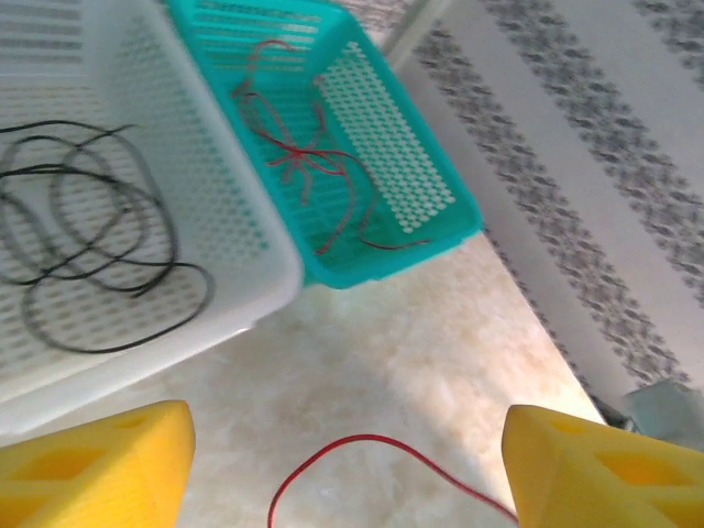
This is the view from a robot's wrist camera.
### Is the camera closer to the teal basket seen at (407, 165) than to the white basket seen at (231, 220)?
no

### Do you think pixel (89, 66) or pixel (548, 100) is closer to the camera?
pixel (89, 66)

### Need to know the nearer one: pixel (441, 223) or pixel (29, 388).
pixel (29, 388)

